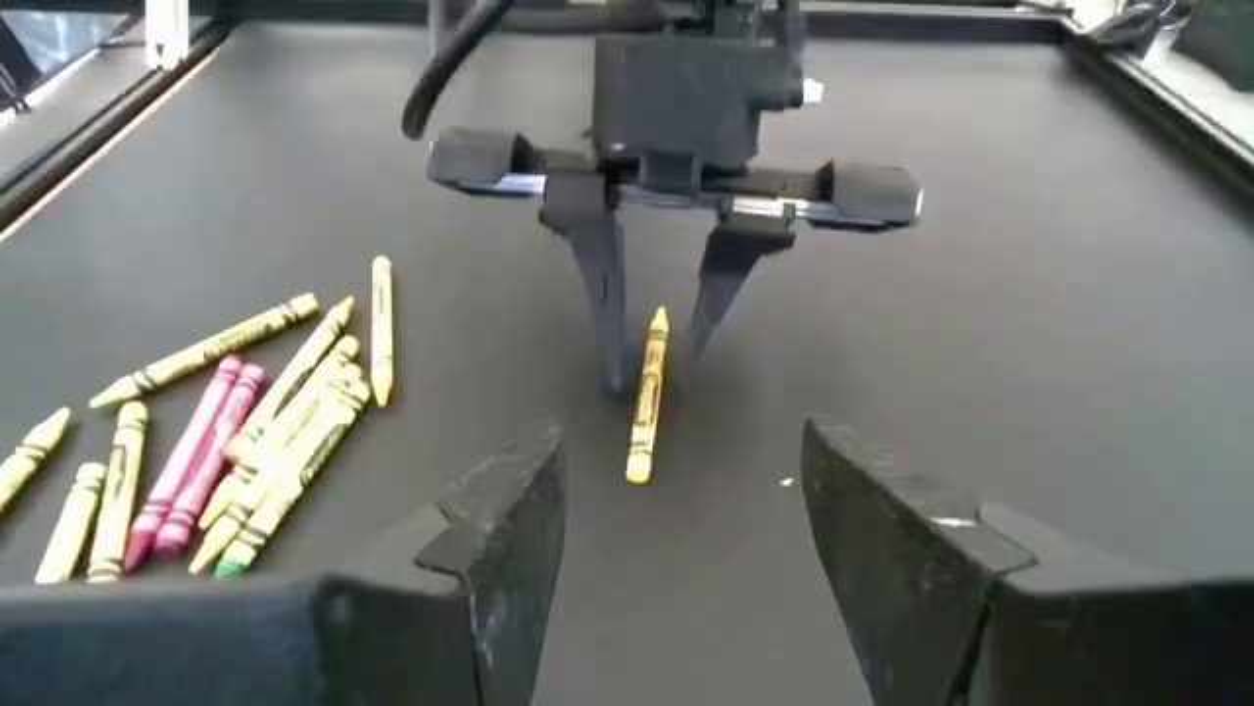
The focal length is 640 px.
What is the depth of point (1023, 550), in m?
0.062
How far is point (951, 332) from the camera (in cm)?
29.7
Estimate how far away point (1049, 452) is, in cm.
25.0
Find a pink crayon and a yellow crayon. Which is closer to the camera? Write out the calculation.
Pink crayon: at (198, 489), depth ~ 22.4 cm
Yellow crayon: at (185, 361), depth ~ 26.5 cm
Compare the depths: 22.4 < 26.5
Closer: pink crayon
